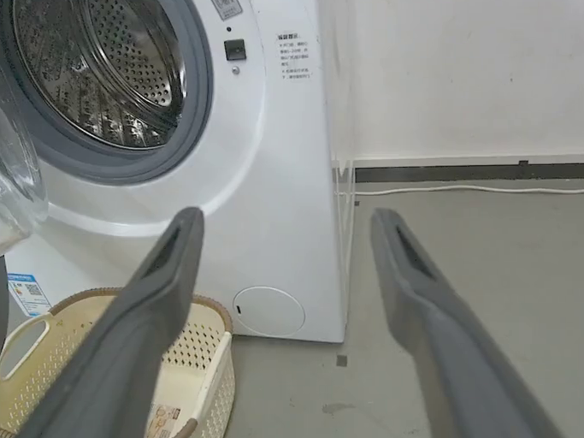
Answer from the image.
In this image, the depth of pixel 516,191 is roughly 101.2 centimetres.
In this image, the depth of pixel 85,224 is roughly 63.1 centimetres.
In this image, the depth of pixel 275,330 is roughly 68.4 centimetres.
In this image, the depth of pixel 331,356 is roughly 69.6 centimetres.
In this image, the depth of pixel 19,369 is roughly 56.8 centimetres.
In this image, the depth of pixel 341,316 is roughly 64.4 centimetres.
